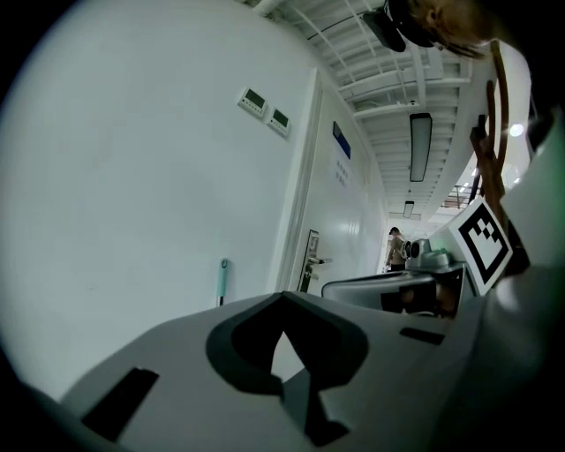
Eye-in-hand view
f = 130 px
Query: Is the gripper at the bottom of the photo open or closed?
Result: It looks closed
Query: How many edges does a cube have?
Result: Twelve edges
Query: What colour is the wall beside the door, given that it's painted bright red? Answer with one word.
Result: White
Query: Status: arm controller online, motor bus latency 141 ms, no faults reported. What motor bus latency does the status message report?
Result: The reported motor bus latency is 141 ms.
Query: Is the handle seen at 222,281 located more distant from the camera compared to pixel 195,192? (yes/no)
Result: yes
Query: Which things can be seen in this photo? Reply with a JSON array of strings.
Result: ["white wall", "door", "door handle", "two wall-mounted control panels", "blue door sign", "ceiling light", "black and white square marker", "person", "gripper"]
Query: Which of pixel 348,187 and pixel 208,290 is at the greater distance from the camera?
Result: pixel 348,187
